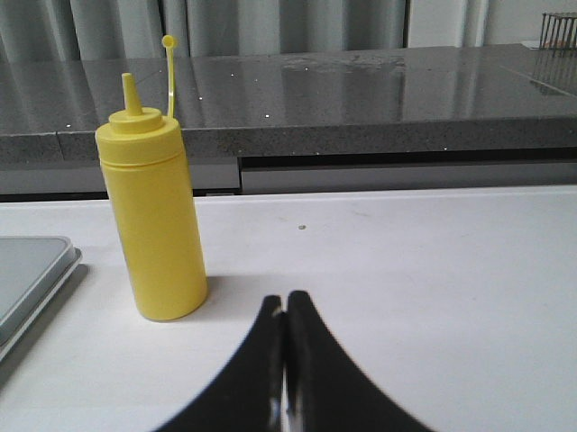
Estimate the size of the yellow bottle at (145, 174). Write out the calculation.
Actual span ≈ 19.5 cm
Edges: (125, 74), (175, 317)
Span in pixels = √((175 - 125)² + (317 - 74)²) = 248 px
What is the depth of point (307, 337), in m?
0.089
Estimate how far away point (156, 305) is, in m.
0.360
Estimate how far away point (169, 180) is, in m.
0.320
